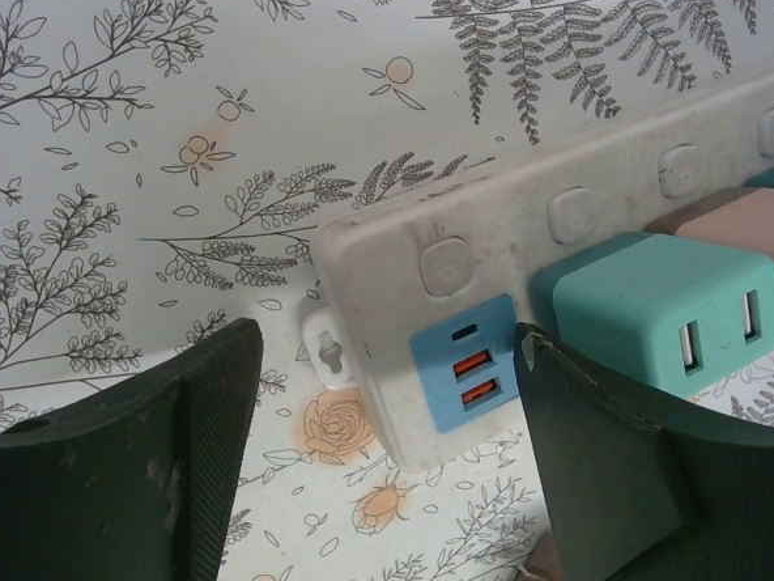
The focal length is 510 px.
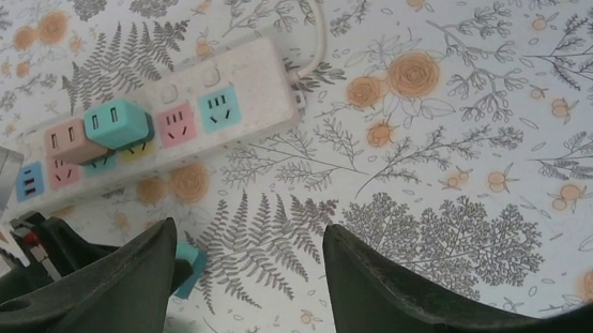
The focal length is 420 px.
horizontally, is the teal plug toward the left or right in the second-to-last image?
right
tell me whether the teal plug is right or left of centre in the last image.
left
